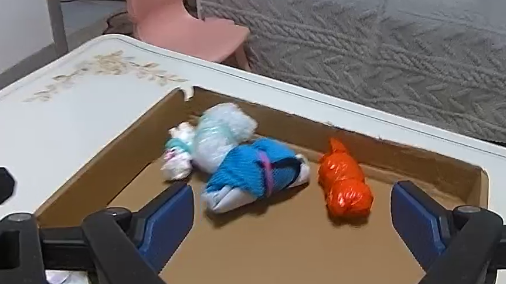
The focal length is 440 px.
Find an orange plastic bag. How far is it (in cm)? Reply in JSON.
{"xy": [348, 198], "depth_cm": 35.7}
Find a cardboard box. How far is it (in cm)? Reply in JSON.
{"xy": [273, 253], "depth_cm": 33.5}
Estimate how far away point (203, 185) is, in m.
0.398
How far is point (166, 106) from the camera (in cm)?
43.4
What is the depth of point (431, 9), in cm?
110.2
